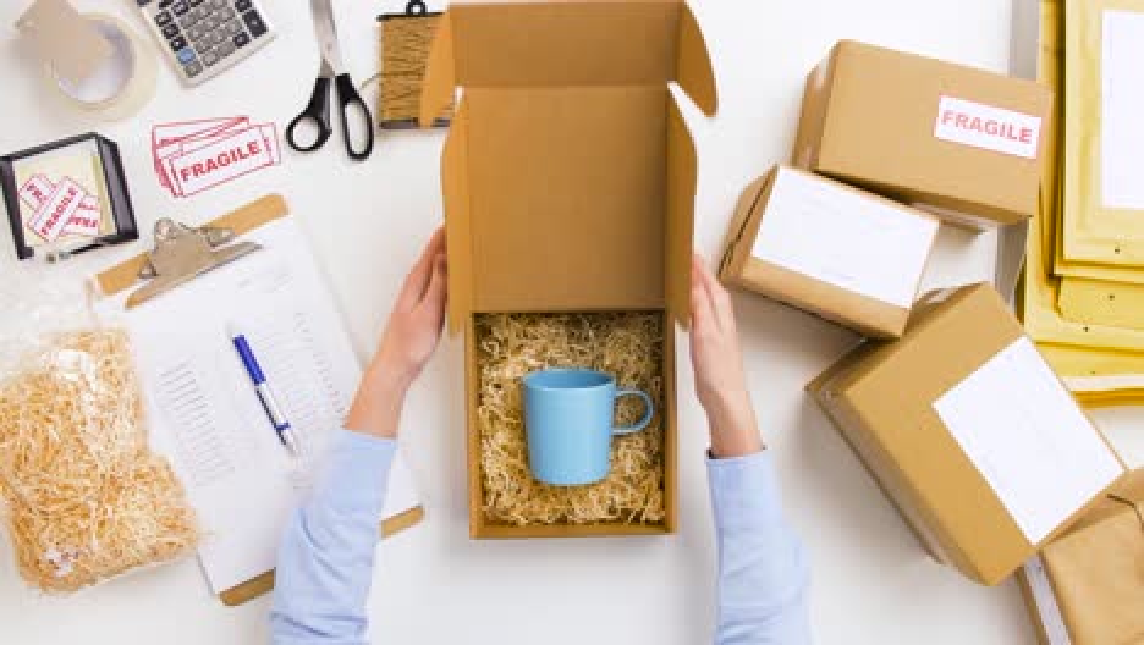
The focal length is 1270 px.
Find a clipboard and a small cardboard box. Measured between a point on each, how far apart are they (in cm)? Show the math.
Clipboard: at (243, 225), depth: about 120.4 cm
Small cardboard box: at (969, 433), depth: about 110.3 cm
Gap in the image plane: about 68.3 cm
Depth gap = 120.4 - 110.3 = 10.1 cm
Straight-line distance = sqrt(gap in the image plane^2 + depth gap^2) = sqrt(68.3^2 + 10.1^2) = 69.0 cm
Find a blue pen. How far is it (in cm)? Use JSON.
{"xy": [265, 392], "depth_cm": 120.1}
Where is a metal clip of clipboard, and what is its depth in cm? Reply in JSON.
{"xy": [184, 257], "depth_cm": 119.9}
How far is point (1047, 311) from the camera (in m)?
1.203
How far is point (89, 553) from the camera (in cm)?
113.9
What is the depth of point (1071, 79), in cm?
117.2
